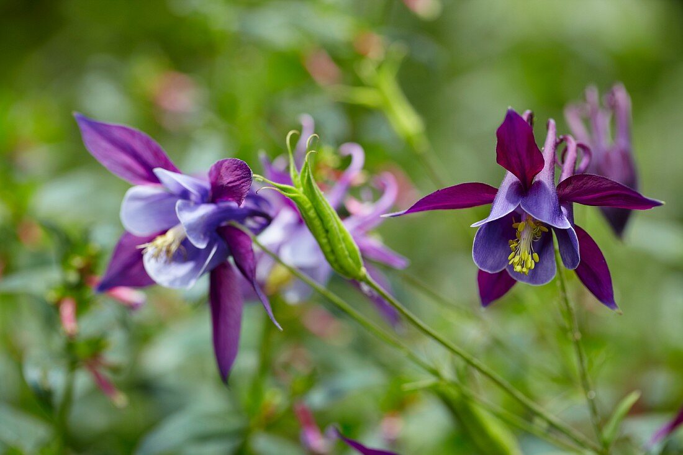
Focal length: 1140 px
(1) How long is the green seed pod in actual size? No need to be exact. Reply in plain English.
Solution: The actual length of the green seed pod is close to 3 centimetres.
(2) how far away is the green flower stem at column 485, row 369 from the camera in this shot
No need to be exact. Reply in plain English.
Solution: From the lens, the green flower stem at column 485, row 369 is about 23 centimetres away.
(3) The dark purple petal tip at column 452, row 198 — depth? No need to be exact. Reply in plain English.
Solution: Looking through the camera, the dark purple petal tip at column 452, row 198 is about 22 centimetres away.
